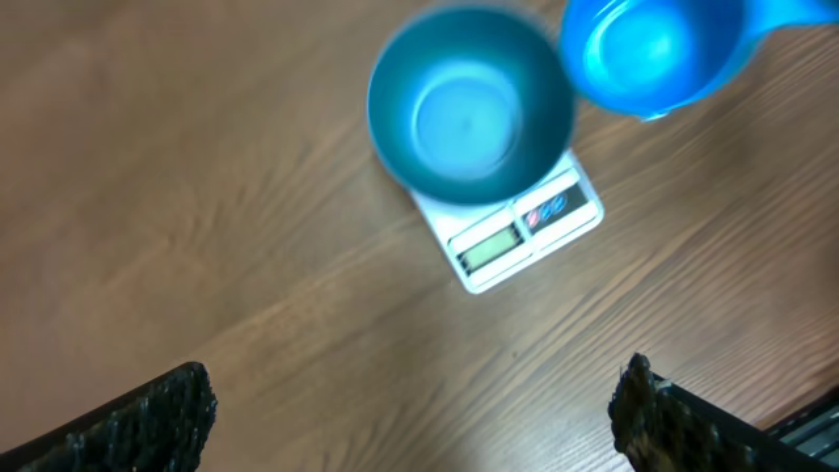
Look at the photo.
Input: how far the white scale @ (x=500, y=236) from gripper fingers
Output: Estimated at 0.331 metres.
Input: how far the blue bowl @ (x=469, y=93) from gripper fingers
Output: Estimated at 0.351 metres.
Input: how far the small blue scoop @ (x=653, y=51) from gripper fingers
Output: Estimated at 0.233 metres.
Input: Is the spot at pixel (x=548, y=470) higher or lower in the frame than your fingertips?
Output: The spot at pixel (x=548, y=470) is lower in the frame.
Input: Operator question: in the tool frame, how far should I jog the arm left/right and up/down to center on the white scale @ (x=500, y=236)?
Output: Go 0.077 metres right and 0.111 metres down.
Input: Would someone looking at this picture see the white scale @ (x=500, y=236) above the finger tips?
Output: Yes.
